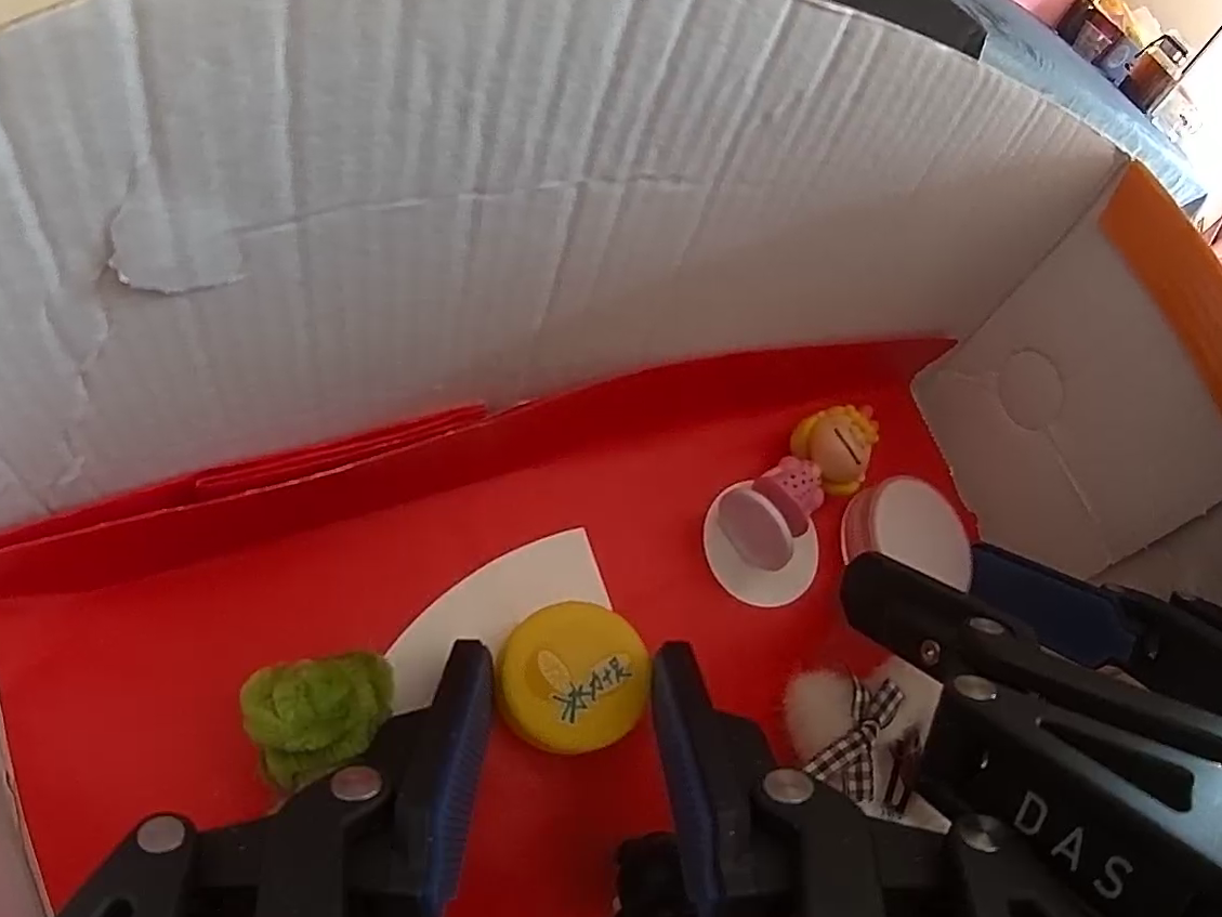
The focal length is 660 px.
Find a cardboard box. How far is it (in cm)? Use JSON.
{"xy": [462, 175], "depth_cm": 7.4}
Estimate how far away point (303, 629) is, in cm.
12.0
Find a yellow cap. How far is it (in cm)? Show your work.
Pixel: (570, 695)
Endpoints: (573, 600), (573, 755)
Size in the image = 755 - 600 = 155 px
True size ≈ 2.8 cm
Depth = focal length * true size / size in the image = 660 * 2.8 / 155 = 11.9 cm
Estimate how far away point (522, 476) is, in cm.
14.1
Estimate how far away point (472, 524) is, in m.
0.136
